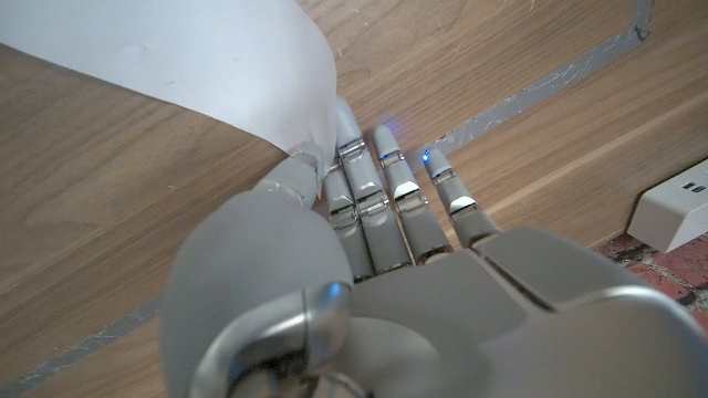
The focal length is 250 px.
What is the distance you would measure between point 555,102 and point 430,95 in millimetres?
127

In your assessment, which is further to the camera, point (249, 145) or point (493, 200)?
point (493, 200)

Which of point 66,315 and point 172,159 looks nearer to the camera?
point 172,159

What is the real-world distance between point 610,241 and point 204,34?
0.535 m

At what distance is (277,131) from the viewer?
172 millimetres

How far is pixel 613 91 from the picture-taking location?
23.1 centimetres

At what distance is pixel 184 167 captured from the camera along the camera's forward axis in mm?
169

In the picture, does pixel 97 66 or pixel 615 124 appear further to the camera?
pixel 615 124

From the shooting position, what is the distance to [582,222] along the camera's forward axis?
0.325 metres

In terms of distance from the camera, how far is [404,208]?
118 millimetres

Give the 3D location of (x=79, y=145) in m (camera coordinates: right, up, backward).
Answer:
(-0.162, 0.033, -0.148)

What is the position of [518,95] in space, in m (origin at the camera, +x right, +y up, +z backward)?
(0.143, 0.085, -0.208)

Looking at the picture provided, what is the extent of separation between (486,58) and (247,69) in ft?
0.561

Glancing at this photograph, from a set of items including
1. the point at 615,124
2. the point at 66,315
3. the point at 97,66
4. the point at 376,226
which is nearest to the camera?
the point at 376,226

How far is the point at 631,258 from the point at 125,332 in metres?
0.606

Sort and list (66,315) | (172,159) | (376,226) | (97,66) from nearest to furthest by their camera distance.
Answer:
(376,226), (97,66), (172,159), (66,315)

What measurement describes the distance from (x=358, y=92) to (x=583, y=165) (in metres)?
0.271

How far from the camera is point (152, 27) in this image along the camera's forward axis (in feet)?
0.428

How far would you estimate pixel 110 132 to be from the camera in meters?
0.149

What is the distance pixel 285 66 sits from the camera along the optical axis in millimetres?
155

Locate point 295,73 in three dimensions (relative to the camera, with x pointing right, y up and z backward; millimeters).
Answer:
(-34, 78, -158)

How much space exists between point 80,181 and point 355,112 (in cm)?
18.5

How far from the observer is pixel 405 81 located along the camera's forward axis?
7.03 inches
